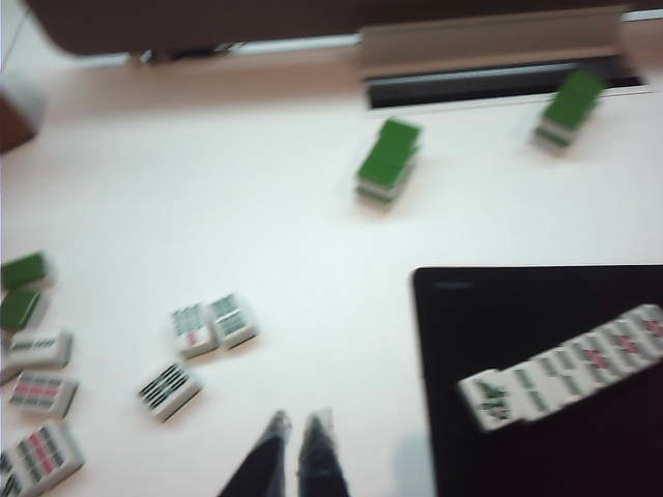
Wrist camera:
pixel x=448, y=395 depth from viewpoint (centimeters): 42
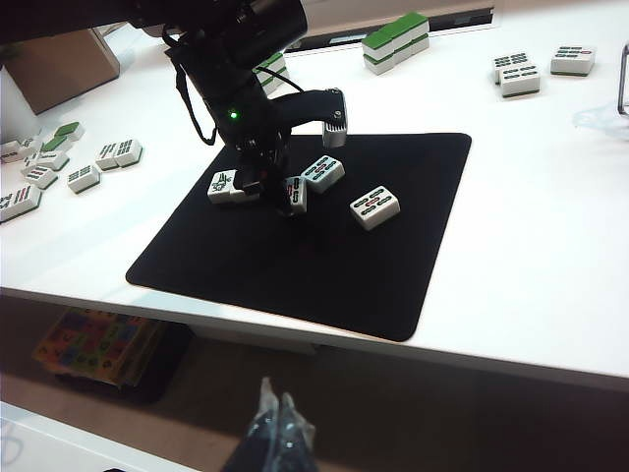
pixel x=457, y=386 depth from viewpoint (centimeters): 113
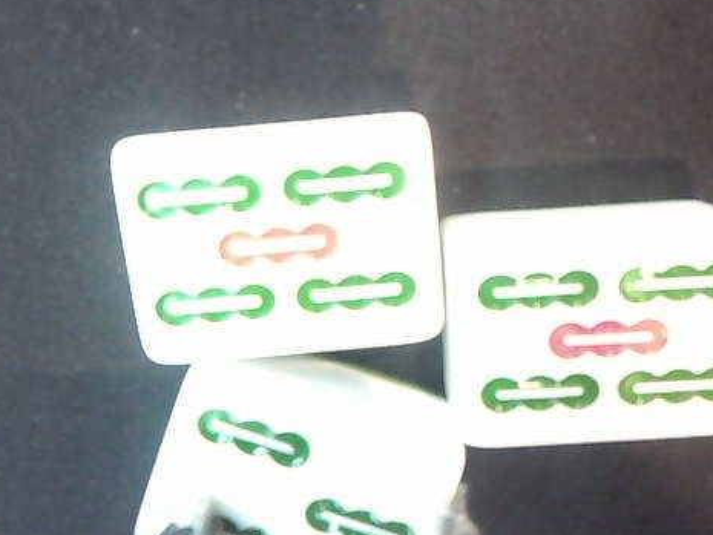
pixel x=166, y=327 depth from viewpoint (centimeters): 10
